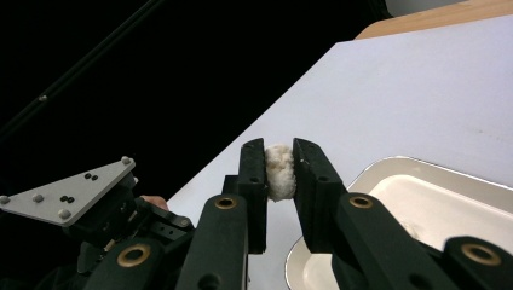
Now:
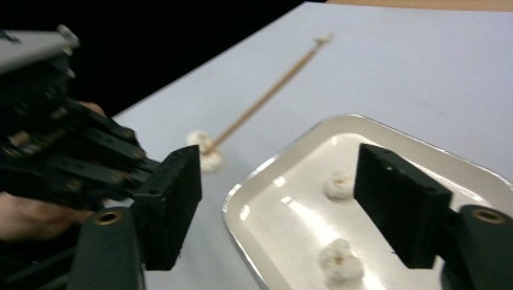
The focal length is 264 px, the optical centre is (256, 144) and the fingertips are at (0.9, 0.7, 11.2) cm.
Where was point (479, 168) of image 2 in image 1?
out of view
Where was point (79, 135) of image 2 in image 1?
[148, 232]
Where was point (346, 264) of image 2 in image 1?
out of view
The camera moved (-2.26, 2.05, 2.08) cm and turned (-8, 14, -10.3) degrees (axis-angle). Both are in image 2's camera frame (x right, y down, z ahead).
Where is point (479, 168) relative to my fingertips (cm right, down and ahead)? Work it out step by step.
Match in image 1: out of view, so can't triangulate
Estimated depth ≈ 16.2 cm
Right of the camera ≈ 13.9 cm
Down from the camera ≈ 1.5 cm
Offset = (right, down, depth) - fingertips = (13.9, 1.5, 16.2) - (0.9, 0.7, 11.2) = (13.0, 0.8, 5.0) cm
Between the fingers? no
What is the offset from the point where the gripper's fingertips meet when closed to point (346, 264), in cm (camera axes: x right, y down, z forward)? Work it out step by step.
Match in image 1: out of view, so can't triangulate
Estimated depth ≈ 15.6 cm
Right of the camera = (x - centre x) * depth / focal length = (346 - 256) * 15.6 / 264 = 5.3 cm
Down from the camera = (y - centre y) * depth / focal length = (264 - 144) * 15.6 / 264 = 7.1 cm
Offset = (right, down, depth) - fingertips = (5.3, 7.1, 15.6) - (0.9, 0.7, 11.2) = (4.4, 6.4, 4.4) cm
Between the fingers? no
